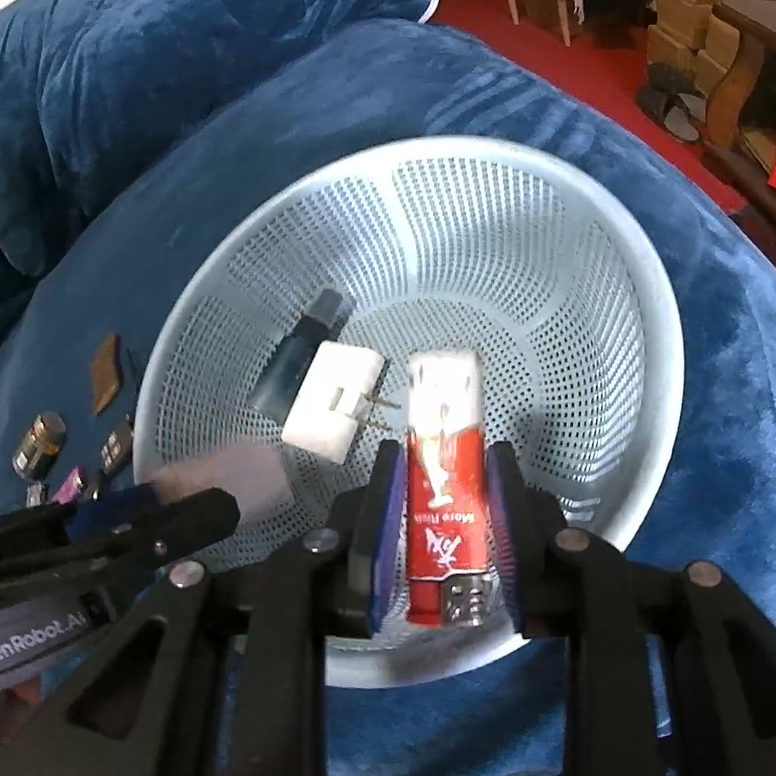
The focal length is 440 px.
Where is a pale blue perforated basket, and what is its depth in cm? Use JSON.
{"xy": [625, 268], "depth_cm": 15.7}
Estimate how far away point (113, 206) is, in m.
0.58
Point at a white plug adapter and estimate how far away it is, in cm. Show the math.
Position in the image: (333, 400)
Opposite edges: (311, 454), (358, 346)
Size in the image = sqrt((358 - 311)^2 + (454 - 346)^2) = 118 px
Real size ≈ 6.6 cm
Distance = focal length * real size / size in the image = 440 * 6.6 / 118 = 24.6 cm
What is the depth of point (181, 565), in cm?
6.6
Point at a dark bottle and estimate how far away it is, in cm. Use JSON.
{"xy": [297, 353], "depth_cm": 25.7}
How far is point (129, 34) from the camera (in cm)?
38.8
